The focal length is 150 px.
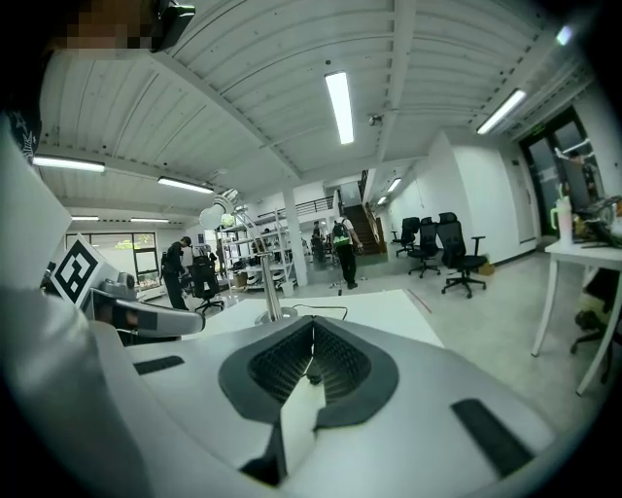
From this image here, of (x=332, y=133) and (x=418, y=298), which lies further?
(x=332, y=133)

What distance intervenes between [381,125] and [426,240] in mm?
2367

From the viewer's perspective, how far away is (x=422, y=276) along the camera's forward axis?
7.785 feet

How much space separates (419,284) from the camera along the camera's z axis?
7.067 ft

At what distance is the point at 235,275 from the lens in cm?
366.6

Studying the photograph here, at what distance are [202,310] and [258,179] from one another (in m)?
3.29

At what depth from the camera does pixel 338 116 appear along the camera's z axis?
140.3 cm

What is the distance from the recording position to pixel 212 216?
0.28 meters

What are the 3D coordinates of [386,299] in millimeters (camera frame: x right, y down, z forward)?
(272, 197, 491)

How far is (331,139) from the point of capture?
7.738ft

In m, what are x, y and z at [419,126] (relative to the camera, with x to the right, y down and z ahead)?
(1.983, -2.208, 1.903)

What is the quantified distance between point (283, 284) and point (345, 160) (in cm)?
317.3

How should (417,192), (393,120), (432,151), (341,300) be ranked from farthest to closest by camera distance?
(417,192)
(432,151)
(393,120)
(341,300)

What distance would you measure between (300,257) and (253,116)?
9.681 feet

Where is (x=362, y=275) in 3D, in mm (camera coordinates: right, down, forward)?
(1234, 734, 3443)

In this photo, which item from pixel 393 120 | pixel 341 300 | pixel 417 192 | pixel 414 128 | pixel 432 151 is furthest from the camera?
pixel 417 192

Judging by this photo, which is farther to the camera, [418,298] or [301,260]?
[301,260]

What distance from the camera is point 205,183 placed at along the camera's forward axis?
2.78 m

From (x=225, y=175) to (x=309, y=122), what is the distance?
7.150 feet

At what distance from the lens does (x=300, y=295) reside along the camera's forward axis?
289.6 cm

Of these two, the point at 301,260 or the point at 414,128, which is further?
the point at 301,260

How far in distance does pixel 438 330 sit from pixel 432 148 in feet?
11.52

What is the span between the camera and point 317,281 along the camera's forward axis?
373.8 centimetres
